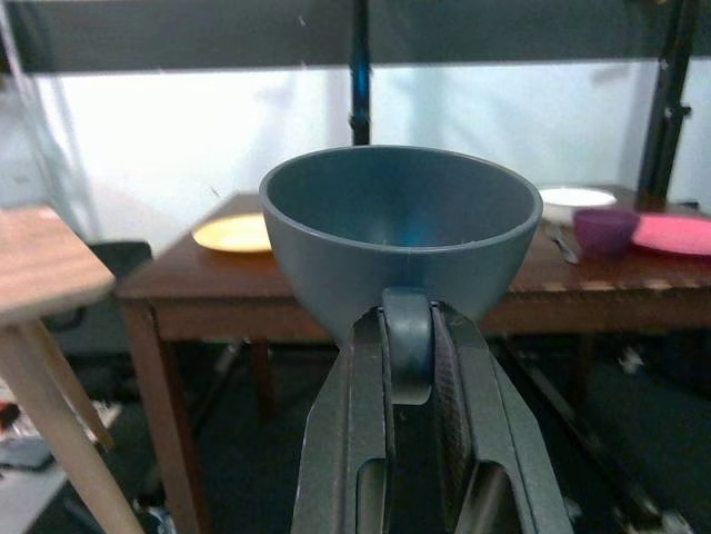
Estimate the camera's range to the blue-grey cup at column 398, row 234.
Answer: 7.8 inches.
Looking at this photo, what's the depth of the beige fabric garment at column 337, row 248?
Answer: Not found.
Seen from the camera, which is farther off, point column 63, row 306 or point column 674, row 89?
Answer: Point column 674, row 89.
